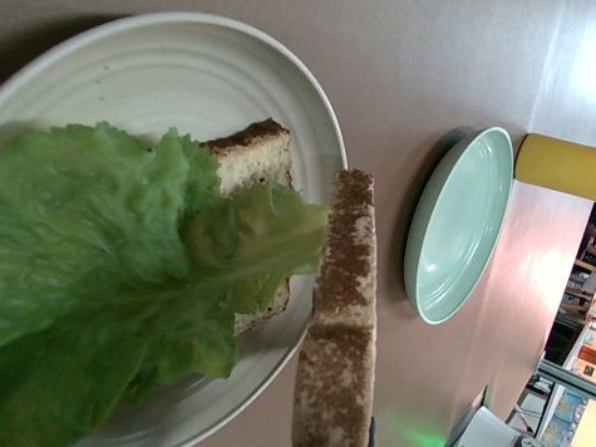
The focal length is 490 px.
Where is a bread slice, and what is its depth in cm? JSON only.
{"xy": [255, 155], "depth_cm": 22.6}
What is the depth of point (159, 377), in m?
0.209
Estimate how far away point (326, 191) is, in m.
0.282
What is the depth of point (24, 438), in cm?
15.4
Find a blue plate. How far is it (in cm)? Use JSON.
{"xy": [456, 227], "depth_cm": 50.5}
